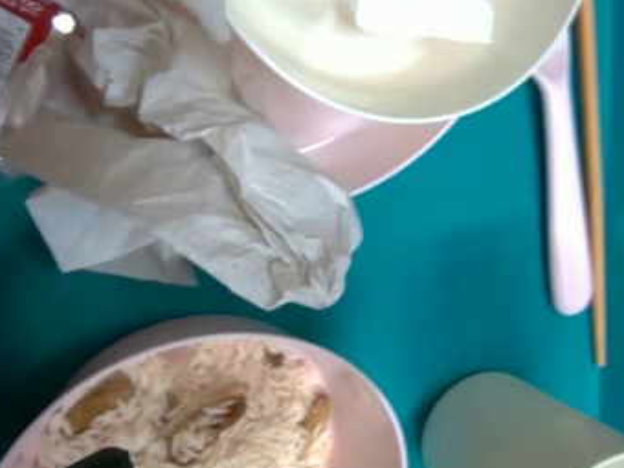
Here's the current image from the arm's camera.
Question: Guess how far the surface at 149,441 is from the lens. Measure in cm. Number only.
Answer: 19.4

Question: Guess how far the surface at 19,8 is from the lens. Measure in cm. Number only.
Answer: 16.0

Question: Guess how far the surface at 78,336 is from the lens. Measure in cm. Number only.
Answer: 20.0

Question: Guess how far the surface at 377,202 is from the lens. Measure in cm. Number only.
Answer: 21.9

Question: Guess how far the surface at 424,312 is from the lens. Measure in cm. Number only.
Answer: 23.6

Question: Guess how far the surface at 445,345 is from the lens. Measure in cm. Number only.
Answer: 24.2

